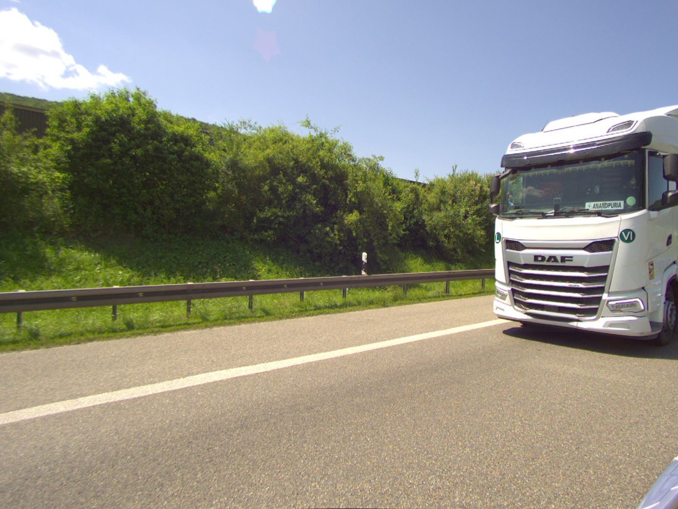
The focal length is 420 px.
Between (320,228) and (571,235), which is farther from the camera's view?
(320,228)

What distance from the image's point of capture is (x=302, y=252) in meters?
14.2

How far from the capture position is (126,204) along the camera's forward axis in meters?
11.9

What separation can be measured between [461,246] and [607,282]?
13229 millimetres

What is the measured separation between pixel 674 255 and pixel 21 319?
414 inches

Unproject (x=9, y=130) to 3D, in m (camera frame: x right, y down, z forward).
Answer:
(-8.17, -2.96, 10.65)

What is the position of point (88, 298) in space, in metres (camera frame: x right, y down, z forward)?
(-4.14, 0.70, 7.08)

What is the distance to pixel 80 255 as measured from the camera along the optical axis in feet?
34.2

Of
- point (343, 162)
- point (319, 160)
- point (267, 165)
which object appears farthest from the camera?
point (343, 162)

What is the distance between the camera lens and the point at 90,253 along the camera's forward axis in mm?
10762

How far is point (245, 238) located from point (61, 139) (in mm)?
5531

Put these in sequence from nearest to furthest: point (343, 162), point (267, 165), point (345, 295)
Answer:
point (345, 295) → point (267, 165) → point (343, 162)

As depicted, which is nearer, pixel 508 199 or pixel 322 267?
pixel 508 199

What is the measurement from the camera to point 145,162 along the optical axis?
1227 cm

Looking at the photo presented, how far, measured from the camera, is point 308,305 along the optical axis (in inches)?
389

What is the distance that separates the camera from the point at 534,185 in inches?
327

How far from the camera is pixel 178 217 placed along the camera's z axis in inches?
502

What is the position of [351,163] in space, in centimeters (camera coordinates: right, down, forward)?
(47, -321, 1549)

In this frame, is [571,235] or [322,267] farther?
[322,267]

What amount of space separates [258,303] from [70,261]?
4.73 metres

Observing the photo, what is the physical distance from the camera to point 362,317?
884 cm

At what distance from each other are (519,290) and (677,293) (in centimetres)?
246

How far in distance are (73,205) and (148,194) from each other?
1.86m
